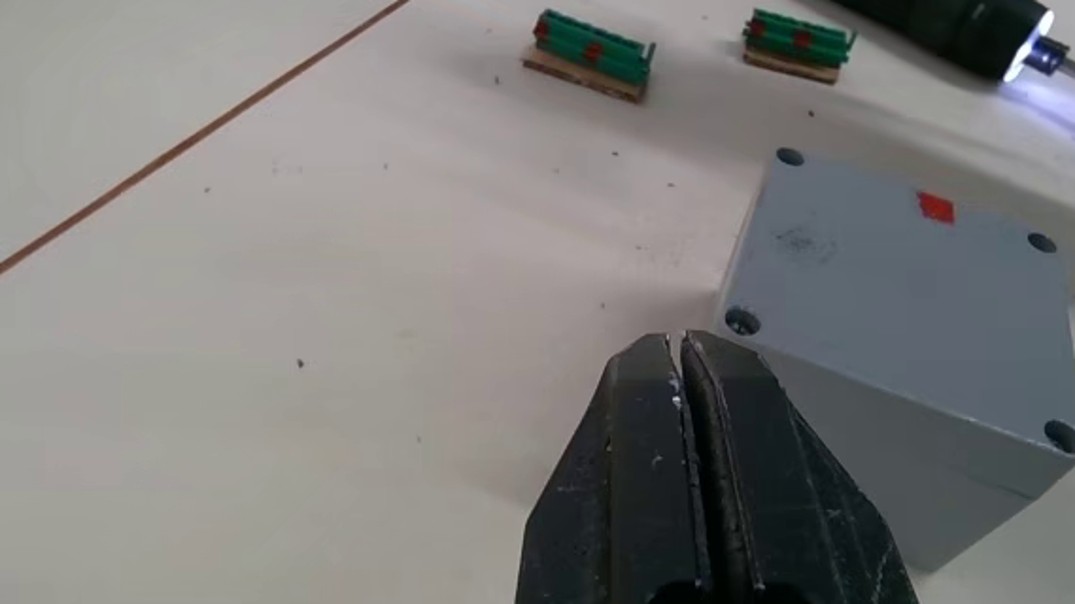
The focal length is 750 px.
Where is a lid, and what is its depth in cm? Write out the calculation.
Pixel: (921, 251)
Edge pixels: (744, 232), (1072, 349)
Apparent size = √((1072 - 744)² + (349 - 232)²) = 348 px
Physical size ≈ 7.7 cm
Depth = focal length × physical size / apparent size = 750 × 7.7 / 348 = 16.6 cm
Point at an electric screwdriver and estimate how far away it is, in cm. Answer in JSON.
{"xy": [945, 6], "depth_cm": 35.1}
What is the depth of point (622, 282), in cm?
23.7
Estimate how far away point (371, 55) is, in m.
0.294
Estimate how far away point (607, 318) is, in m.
0.226
